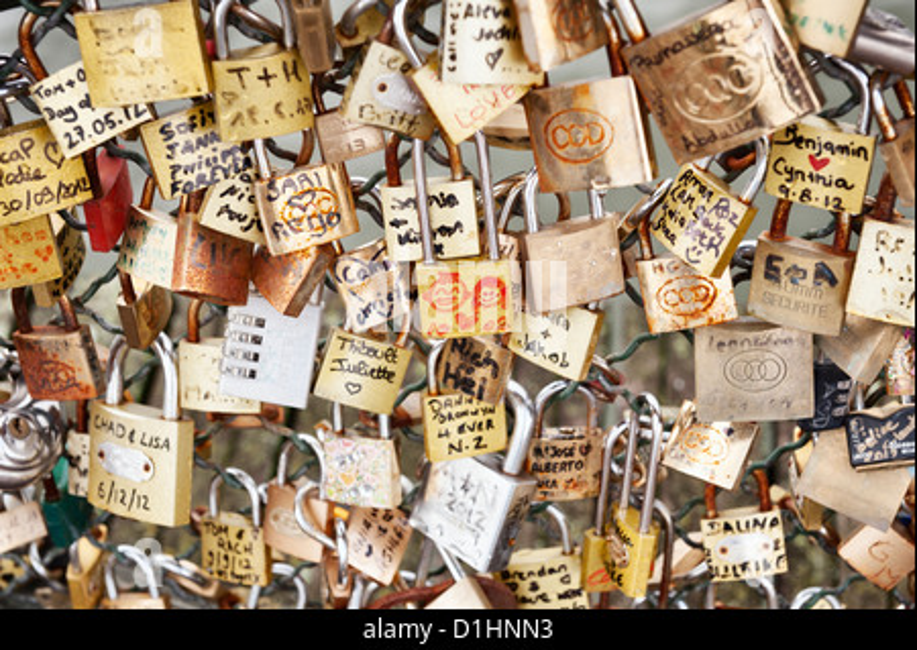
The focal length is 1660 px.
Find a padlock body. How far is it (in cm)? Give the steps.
Pixel: (589, 135)
Endpoints: (526, 113), (655, 157)
Size in pixels = √((655 - 526)² + (157 - 113)²) = 136 px
Actual size ≈ 4.7 cm
Depth = focal length · actual size / size in pixels = 1660 · 4.7 / 136 = 57.4 cm
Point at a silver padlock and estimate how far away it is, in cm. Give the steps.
Pixel: (481, 496)
Endpoints: (451, 553), (530, 400)
Size in pixels = √((530 - 451)² + (553 - 400)²) = 172 px
Actual size ≈ 6.9 cm
Depth = focal length · actual size / size in pixels = 1660 · 6.9 / 172 = 66.6 cm
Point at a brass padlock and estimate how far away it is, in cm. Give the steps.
Pixel: (143, 453)
Endpoints: (123, 337), (147, 522)
Size in pixels = √((147 - 123)² + (522 - 337)²) = 187 px
Actual size ≈ 7.6 cm
Depth = focal length · actual size / size in pixels = 1660 · 7.6 / 187 = 67.5 cm
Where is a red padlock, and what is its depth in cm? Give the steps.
Pixel: (109, 200)
Endpoints: (102, 251), (113, 155)
Size in pixels = √((113 - 102)² + (251 - 155)²) = 97 px
Actual size ≈ 3.7 cm
Depth = focal length · actual size / size in pixels = 1660 · 3.7 / 97 = 63.3 cm
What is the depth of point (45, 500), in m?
0.747
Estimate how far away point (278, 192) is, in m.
0.601
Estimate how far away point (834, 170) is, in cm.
57.6
